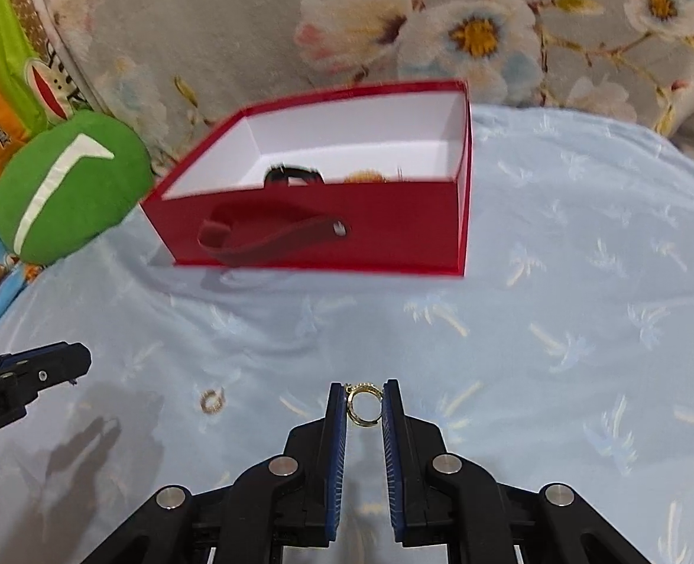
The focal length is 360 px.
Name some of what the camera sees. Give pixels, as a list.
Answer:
- small gold hoop earring [365, 409]

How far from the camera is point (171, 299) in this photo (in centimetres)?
34.1

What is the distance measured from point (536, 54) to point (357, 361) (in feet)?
1.65

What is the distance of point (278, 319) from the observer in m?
0.29

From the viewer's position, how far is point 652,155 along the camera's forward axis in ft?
1.16

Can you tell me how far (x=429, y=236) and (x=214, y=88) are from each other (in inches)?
19.03

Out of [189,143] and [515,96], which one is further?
[189,143]

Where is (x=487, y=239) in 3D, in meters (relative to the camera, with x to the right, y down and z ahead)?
(0.131, -0.041, 0.325)

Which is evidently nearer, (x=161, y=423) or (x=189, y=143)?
(x=161, y=423)

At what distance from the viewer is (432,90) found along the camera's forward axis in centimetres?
40.7

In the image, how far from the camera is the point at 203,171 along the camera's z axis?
0.44m

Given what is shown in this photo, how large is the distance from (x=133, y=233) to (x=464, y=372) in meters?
0.53

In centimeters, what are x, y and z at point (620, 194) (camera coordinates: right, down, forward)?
(32.4, -11.1, 34.1)

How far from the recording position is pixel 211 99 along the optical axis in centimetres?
54.8

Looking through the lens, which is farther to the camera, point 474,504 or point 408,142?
point 408,142

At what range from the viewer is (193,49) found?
0.47 meters

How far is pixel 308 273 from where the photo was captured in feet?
1.10

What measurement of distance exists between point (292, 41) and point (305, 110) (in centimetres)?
12.3
